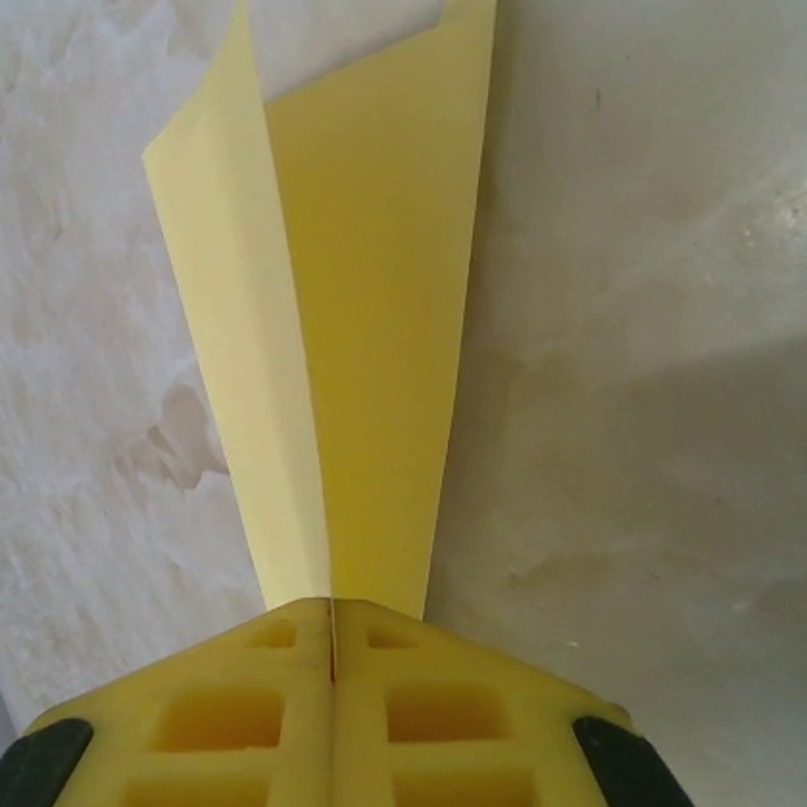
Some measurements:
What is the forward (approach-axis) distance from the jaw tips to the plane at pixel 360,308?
Approx. 4.1 cm.

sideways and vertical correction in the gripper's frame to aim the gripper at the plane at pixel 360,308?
Right 0.5 cm, up 2.7 cm.

